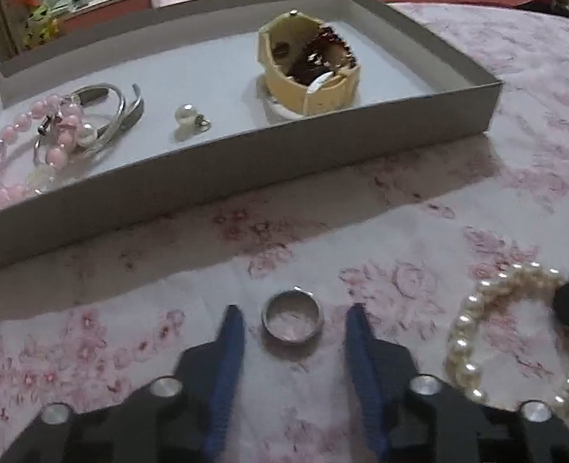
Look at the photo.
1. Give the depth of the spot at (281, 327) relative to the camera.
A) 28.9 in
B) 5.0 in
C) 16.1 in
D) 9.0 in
B) 5.0 in
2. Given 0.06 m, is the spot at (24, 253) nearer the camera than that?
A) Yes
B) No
B) No
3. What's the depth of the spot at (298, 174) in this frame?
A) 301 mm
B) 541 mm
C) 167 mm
C) 167 mm
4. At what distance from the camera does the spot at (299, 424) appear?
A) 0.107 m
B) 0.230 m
A) 0.107 m
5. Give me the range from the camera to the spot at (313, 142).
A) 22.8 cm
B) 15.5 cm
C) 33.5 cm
B) 15.5 cm
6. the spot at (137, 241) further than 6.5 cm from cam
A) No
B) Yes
B) Yes
